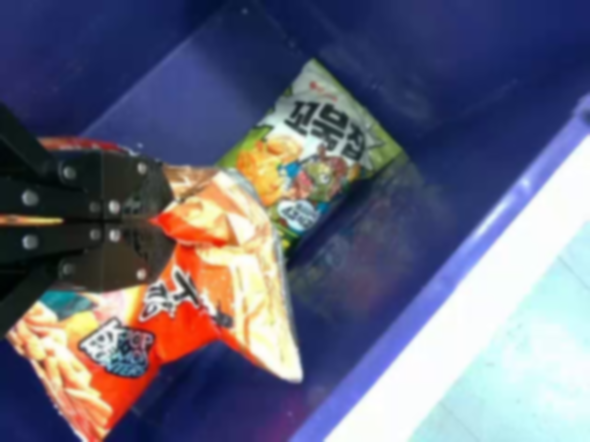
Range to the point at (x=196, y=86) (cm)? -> From where the picture was taken, the point at (x=196, y=86) is about 33.4 cm away.
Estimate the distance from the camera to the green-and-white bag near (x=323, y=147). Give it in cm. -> The green-and-white bag near (x=323, y=147) is at a depth of 31.7 cm.
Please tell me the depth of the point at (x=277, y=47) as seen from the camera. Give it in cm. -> Measured from the camera, the point at (x=277, y=47) is 34.2 cm away.
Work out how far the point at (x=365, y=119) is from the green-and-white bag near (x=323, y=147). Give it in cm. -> The actual distance between the point at (x=365, y=119) and the green-and-white bag near (x=323, y=147) is close to 5.0 cm.
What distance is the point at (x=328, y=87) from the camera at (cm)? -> The estimated depth of the point at (x=328, y=87) from the camera is 32.9 cm.
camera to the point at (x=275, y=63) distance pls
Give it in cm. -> The estimated depth of the point at (x=275, y=63) from the camera is 34.2 cm.
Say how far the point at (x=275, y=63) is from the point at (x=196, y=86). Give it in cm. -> In the real scene, the point at (x=275, y=63) and the point at (x=196, y=86) are separated by 7.6 cm, point to point.
